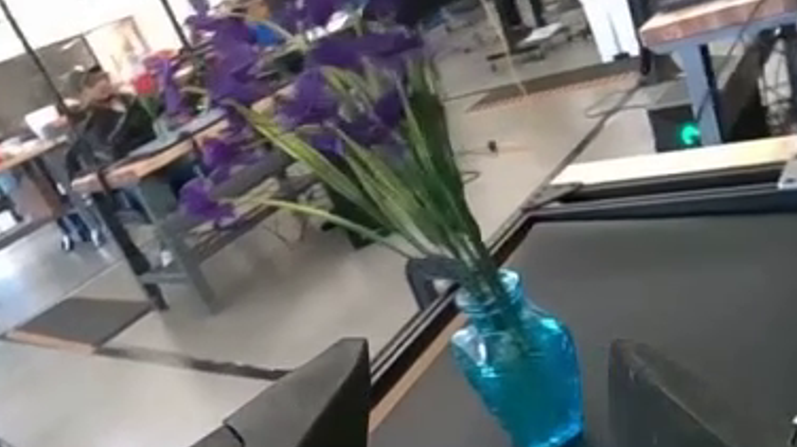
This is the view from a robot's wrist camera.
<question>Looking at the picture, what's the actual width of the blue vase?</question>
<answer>Probably around 7.4 centimetres.</answer>
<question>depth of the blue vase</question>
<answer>Close to 46.4 centimetres.</answer>
